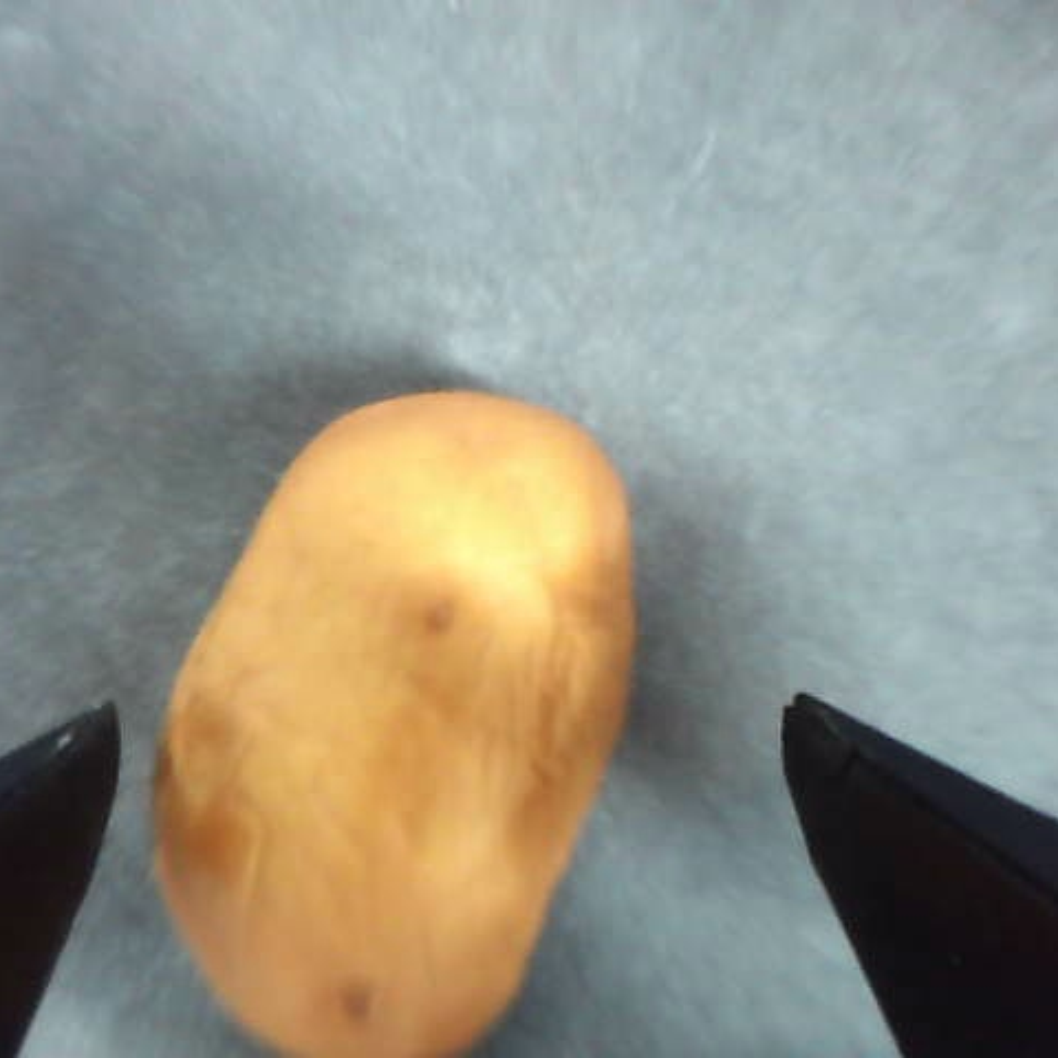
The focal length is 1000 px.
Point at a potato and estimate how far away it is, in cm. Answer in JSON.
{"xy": [395, 715], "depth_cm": 12.0}
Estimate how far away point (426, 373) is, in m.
0.18
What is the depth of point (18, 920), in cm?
10.6
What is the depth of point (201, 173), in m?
0.19
